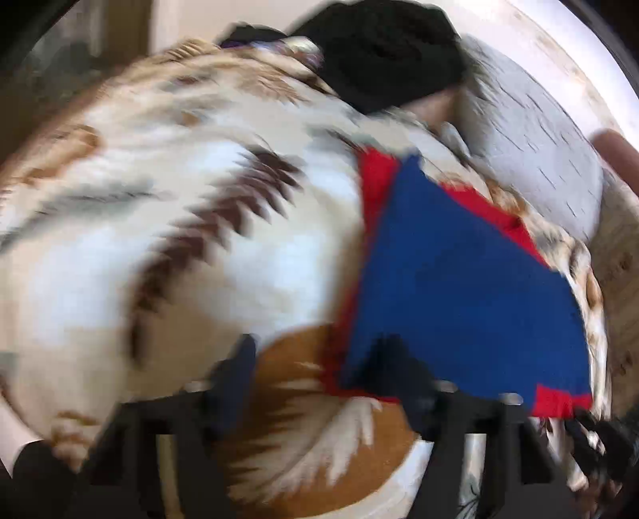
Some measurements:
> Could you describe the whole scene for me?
A cream blanket with brown and grey leaf patterns covers most of the view, with a blue cloth edged in red lying on its right side. Behind it are a black fabric item and a light grey cushion with small dark marks. Black gripper parts reach in along the bottom edge, and the picture is somewhat blurry.
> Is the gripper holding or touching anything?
Nothing clearly held; any contact is unclear
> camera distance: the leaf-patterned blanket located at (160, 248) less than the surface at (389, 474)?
No.
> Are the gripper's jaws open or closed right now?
The black grippers at the bottom of the photo look open, with their fingers spread apart.
